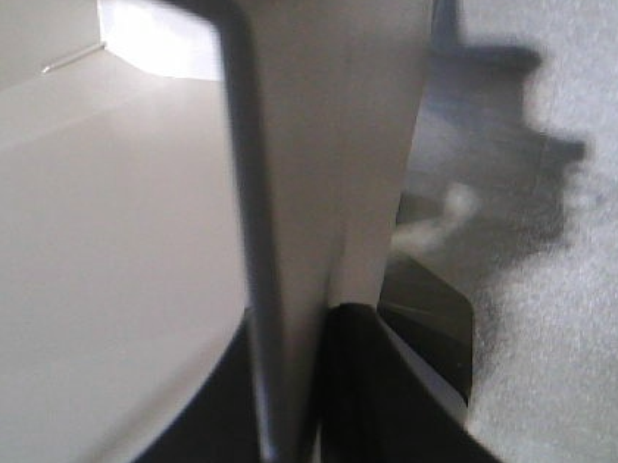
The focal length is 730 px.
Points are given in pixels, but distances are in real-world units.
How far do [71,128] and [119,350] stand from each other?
0.737ft

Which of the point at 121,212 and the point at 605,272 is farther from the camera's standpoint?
the point at 605,272

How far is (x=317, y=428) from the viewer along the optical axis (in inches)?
4.61

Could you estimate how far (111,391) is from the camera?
0.267m

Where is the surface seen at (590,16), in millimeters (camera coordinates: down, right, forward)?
(-191, 251, 640)

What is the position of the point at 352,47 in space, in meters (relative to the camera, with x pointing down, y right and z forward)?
(-0.036, 0.009, 0.139)

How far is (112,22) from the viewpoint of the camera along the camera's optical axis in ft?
1.761

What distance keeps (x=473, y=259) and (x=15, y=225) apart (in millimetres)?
501

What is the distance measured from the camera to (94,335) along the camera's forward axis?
0.927 feet

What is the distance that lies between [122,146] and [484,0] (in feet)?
1.316

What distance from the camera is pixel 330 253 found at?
0.132 m

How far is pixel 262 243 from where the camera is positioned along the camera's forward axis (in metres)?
0.089

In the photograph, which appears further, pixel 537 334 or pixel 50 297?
pixel 537 334

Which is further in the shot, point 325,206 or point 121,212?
point 121,212

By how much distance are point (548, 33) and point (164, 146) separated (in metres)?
0.379

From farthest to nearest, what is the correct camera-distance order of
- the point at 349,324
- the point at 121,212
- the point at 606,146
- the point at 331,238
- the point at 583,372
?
1. the point at 583,372
2. the point at 606,146
3. the point at 121,212
4. the point at 331,238
5. the point at 349,324

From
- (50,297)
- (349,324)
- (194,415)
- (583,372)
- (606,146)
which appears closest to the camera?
(194,415)

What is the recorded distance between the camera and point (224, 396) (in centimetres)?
8.8

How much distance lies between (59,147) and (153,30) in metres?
0.152

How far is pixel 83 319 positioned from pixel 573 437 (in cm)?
64.3

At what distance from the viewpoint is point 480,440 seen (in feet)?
2.717

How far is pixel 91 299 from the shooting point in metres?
0.302

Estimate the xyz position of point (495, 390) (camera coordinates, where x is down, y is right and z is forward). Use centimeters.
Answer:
(17.2, 20.3, 81.5)
